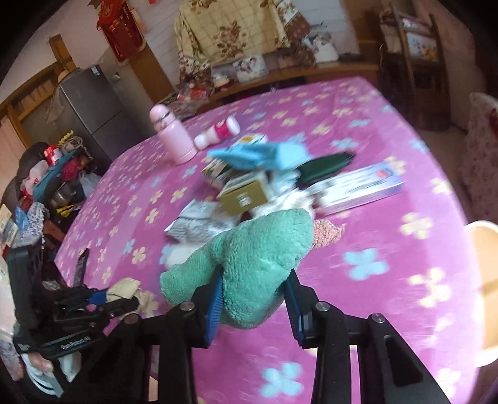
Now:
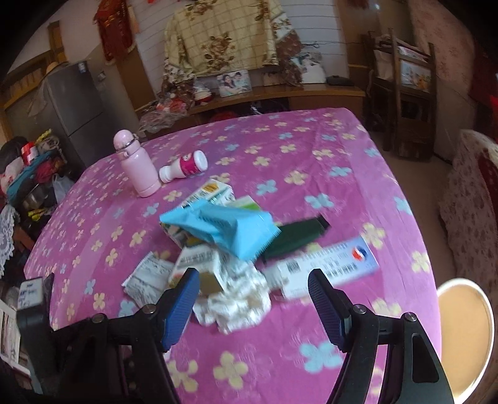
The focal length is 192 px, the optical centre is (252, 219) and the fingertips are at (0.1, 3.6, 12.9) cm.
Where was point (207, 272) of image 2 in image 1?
[253, 181]
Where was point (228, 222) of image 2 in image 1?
[269, 147]
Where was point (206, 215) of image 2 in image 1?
[248, 147]
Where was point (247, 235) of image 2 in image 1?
[287, 155]
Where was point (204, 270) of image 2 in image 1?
[251, 181]
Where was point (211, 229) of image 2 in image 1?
[253, 157]
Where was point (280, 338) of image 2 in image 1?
[325, 247]
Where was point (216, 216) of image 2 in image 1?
[258, 146]
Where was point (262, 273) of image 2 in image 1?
[302, 190]
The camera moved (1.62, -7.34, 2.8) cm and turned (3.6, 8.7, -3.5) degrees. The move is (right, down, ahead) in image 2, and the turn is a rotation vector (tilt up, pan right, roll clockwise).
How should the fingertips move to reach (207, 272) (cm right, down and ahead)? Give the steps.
Same point in image 1: (253, 181)
Lens distortion: small
Corrected for the turn = (253, 181) rotated by (-3.6, -8.7, 3.5) degrees = (226, 192)
Parallax in y = 192 − 272 = -80 px
Pixels from centre = 192 − 219 = -27 px
Depth = (focal length × move down − pixels from centre × move ahead) / parallax = (192 × (-7.34) − (-27) × 2.8) / (-80) = (-1409.28 − (-75.6)) / (-80) = -1333.68 / (-80) = 16.7 cm
Right of the camera ≈ -4.1 cm
Down from the camera ≈ 4.8 cm
From the fingertips = (right, down, depth) − fingertips = (-4.1, 4.8, 16.7) − (0.1, 3.6, 12.9) = (-4.2, 1.2, 3.8) cm
Between the fingers? no
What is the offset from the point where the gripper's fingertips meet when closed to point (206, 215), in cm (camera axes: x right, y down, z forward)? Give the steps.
Same point in image 1: (248, 147)
Lens distortion: too large to triangulate
Depth ≈ 20.1 cm
Right of the camera = (x − centre x) × depth / focal length = (206 − 252) × 20.1 / 192 = -4.8 cm
Down from the camera = (y − centre y) × depth / focal length = (215 − 219) × 20.1 / 192 = -0.4 cm
From the fingertips = (right, down, depth) − fingertips = (-4.8, -0.4, 20.1) − (0.1, 3.6, 12.9) = (-4.9, -4.0, 7.2) cm
Between the fingers? no
